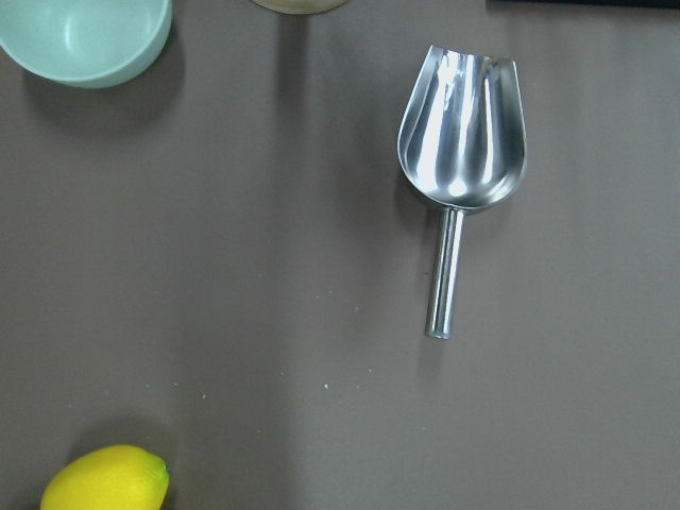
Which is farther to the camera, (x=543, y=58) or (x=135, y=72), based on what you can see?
(x=543, y=58)

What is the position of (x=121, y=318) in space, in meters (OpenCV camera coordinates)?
(-0.177, 0.052, 0.395)

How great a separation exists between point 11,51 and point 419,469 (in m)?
0.440

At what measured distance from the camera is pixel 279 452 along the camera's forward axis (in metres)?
0.387

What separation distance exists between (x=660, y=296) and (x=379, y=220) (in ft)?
0.774

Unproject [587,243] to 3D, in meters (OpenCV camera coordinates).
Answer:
(0.201, -0.008, 0.401)

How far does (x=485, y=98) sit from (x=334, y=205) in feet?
0.486

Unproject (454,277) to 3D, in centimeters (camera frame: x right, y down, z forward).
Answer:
(8.1, 1.7, 35.1)

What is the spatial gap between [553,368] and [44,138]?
1.499ft

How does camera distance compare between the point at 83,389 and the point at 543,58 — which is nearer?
the point at 83,389

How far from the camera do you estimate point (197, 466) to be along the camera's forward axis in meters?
0.385

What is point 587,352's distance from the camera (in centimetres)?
39.4

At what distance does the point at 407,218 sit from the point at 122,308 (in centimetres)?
24.2

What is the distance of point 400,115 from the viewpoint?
1.347 ft

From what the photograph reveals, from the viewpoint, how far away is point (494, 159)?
0.380 m

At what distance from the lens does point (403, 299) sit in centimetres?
39.7

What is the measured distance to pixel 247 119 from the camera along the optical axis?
1.344 ft

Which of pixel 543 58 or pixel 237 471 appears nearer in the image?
pixel 237 471

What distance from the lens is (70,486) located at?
0.329 m

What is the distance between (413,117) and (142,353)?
28.3 centimetres

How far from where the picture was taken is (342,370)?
392mm
